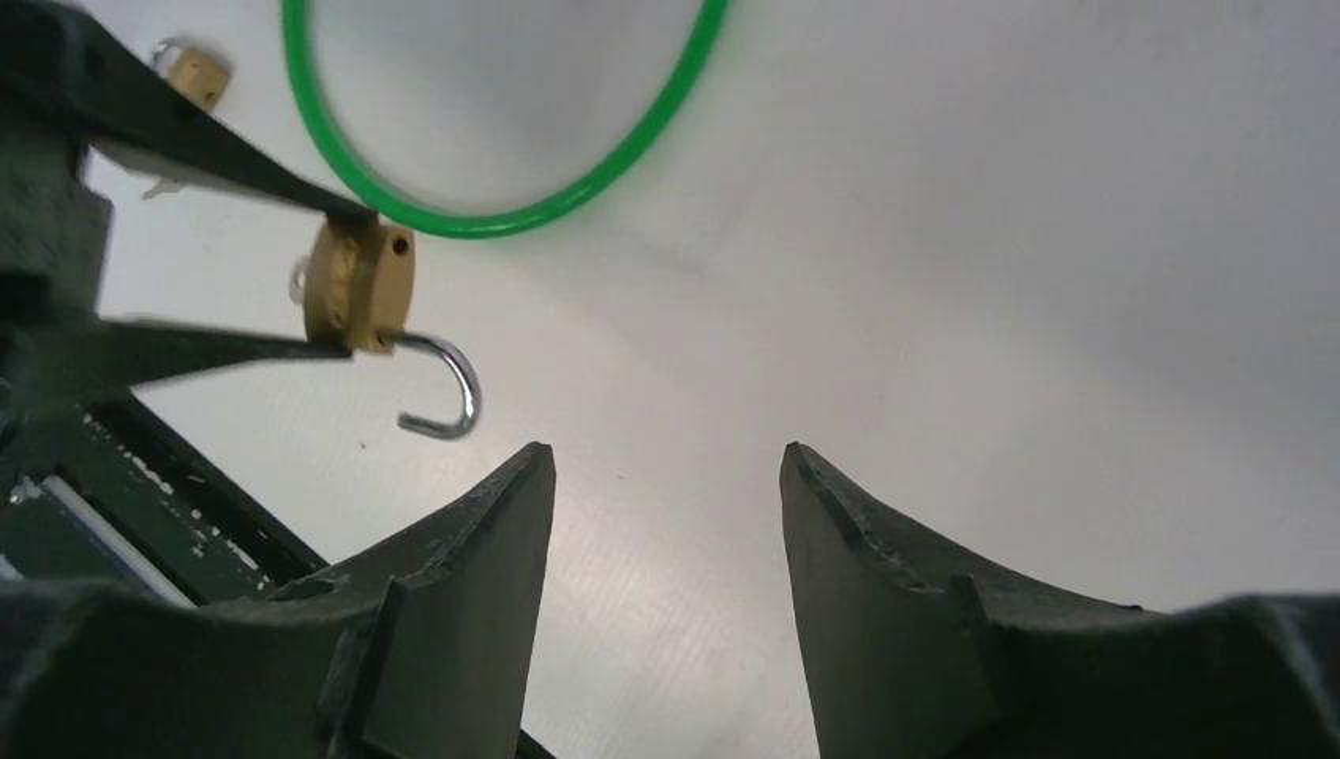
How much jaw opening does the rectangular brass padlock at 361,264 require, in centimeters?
4.0 centimeters
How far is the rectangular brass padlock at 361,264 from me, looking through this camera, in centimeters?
24.2 centimeters
